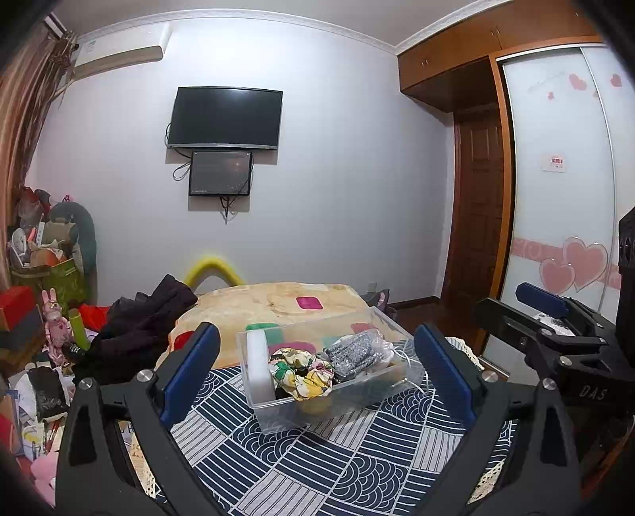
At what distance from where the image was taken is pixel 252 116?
1347mm

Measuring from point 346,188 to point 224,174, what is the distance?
0.877 metres

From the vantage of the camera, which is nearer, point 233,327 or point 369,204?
point 233,327

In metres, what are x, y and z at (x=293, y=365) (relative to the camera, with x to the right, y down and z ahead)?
(-0.030, 0.133, 0.275)

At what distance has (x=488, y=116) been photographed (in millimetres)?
1524

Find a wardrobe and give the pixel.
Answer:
(564, 179)

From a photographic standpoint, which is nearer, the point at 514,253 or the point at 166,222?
the point at 514,253

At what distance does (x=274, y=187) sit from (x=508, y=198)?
1.451 metres

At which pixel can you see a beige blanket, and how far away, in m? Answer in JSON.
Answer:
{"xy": [278, 302], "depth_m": 0.865}

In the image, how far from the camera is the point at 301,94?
58.06 inches

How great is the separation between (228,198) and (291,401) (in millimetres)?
1459

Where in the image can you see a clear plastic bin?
(278,417)

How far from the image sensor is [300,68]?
1418 millimetres

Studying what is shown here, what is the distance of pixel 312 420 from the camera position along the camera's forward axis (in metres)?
0.266

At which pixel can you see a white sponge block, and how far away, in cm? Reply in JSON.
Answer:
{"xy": [260, 363], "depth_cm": 28.4}

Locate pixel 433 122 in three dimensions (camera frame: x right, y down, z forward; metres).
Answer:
(1.133, -1.312, 1.939)

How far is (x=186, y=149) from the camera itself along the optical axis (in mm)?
1298

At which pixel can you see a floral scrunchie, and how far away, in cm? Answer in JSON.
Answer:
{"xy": [304, 375], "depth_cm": 27.3}

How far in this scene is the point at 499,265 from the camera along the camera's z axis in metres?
1.101

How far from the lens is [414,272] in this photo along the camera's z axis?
219.5 cm

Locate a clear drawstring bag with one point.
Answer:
(355, 353)

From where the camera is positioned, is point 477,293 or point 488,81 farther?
point 477,293

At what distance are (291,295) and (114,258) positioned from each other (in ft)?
4.358
